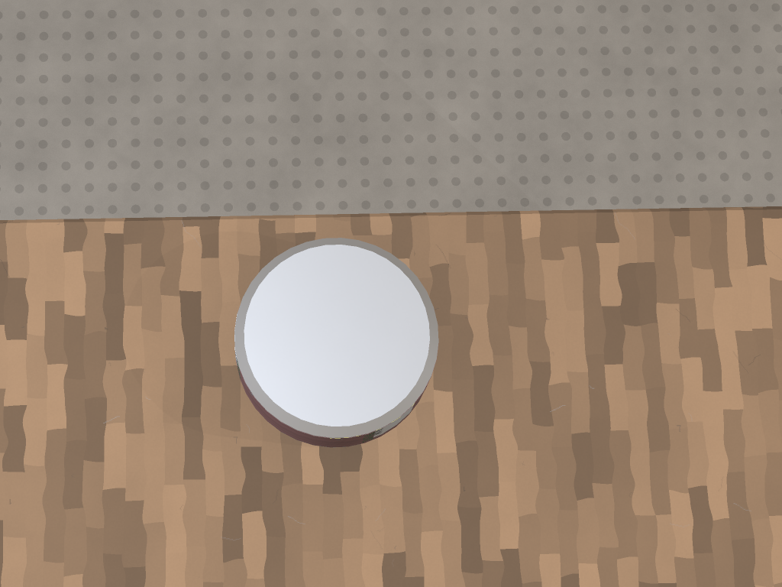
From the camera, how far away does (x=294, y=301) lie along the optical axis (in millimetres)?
766

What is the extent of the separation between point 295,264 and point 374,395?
6.4 centimetres

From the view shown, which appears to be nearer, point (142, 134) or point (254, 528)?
point (254, 528)

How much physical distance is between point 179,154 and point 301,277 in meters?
0.921

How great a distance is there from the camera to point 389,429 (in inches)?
30.81

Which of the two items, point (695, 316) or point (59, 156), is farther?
point (59, 156)

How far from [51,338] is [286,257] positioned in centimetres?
11.0

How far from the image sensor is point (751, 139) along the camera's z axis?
170.7cm

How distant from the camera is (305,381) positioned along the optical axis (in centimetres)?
75.8

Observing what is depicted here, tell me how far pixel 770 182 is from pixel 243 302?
3.357ft

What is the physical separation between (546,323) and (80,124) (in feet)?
3.103

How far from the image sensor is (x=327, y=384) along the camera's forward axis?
2.488 ft

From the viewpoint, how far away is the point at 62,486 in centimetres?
77.7

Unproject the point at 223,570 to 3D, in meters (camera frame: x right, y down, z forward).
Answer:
(-0.070, 0.116, 0.773)

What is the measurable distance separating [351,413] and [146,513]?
99 millimetres

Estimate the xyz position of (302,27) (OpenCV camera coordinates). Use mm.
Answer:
(-82, -246, 1704)

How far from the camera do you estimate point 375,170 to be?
167.7cm

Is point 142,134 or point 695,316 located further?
point 142,134

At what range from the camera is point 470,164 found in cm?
168.4

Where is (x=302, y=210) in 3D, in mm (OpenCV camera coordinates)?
(-80, -75, 1664)

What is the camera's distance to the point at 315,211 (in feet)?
5.462
